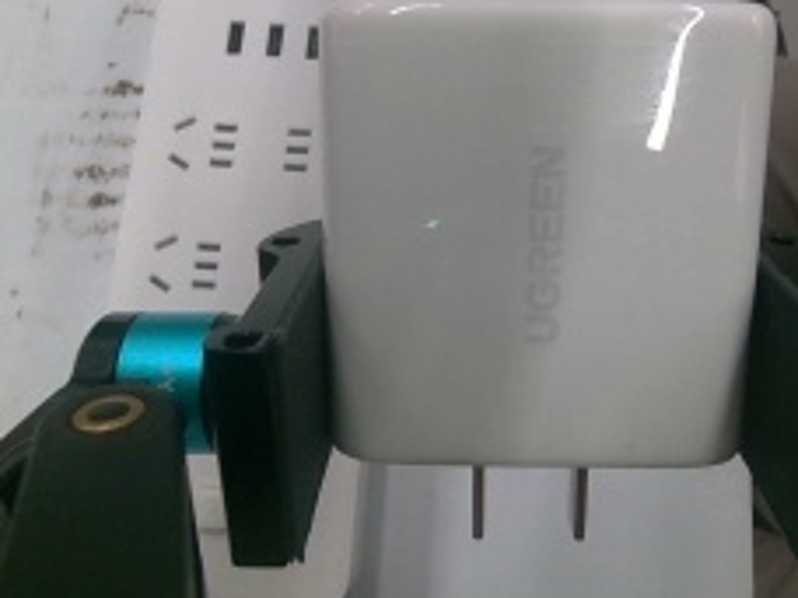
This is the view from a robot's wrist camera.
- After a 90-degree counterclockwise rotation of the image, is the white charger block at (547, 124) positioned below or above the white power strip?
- Above
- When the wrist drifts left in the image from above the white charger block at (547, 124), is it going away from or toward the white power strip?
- Toward
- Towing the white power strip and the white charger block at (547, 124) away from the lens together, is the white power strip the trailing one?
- No
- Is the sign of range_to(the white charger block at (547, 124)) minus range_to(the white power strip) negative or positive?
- Negative
